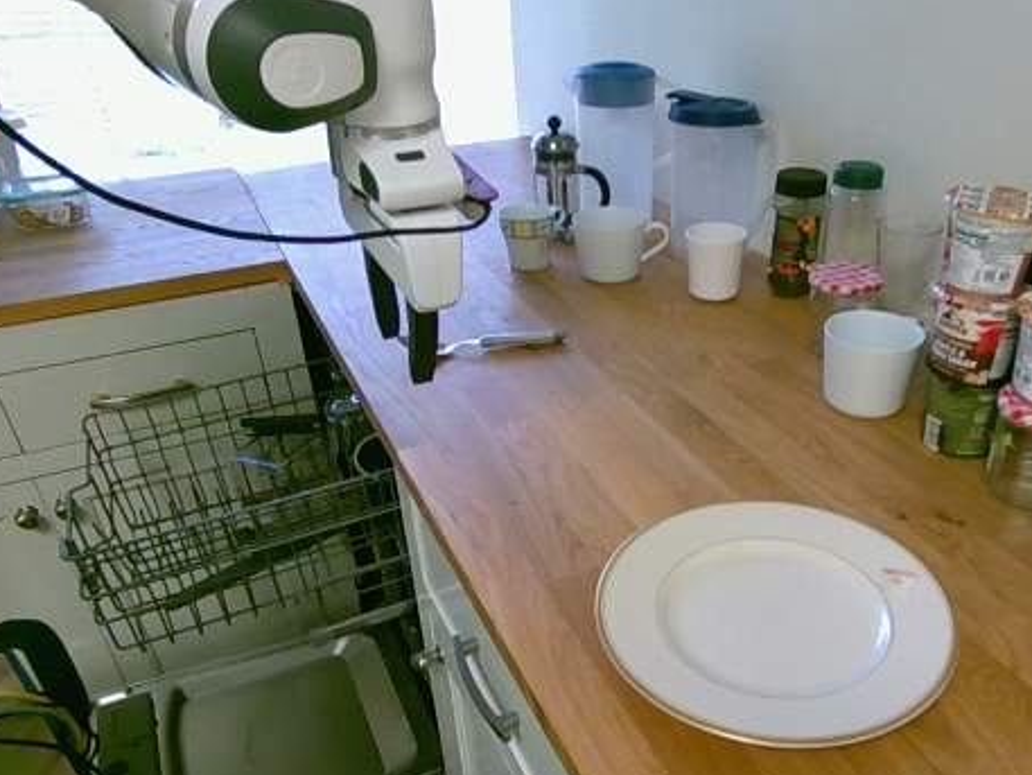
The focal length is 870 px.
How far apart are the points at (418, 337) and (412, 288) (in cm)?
7.8
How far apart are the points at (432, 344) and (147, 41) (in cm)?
28.4
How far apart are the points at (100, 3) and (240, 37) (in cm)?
12.6
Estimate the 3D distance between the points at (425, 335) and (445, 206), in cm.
12.0
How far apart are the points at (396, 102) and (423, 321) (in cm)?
16.9
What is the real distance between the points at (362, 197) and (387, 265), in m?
0.055
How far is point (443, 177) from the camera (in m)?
0.635
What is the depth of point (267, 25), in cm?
53.0
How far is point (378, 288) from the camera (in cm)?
78.8
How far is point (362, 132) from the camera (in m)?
0.632
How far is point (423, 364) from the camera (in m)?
0.751
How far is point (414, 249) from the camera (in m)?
0.638
